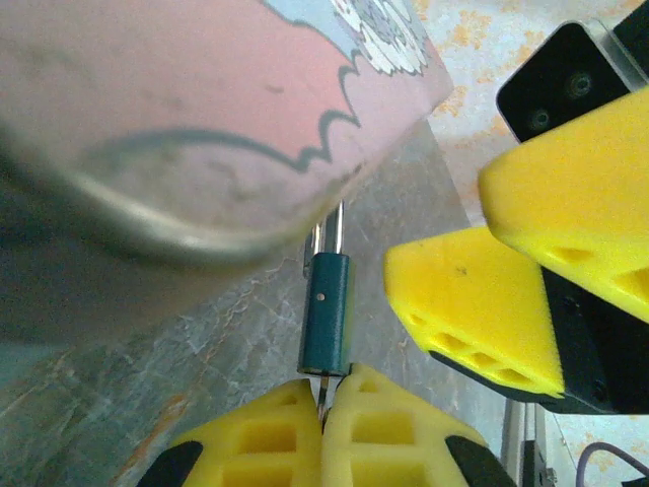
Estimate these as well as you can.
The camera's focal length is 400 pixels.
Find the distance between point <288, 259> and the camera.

approximately 6.8 inches

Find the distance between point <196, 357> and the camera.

approximately 4.7 inches

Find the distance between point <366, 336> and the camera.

approximately 8.2 inches

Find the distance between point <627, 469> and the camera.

approximately 22.2 inches

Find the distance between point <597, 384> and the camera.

approximately 4.8 inches

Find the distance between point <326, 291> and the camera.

approximately 3.2 inches

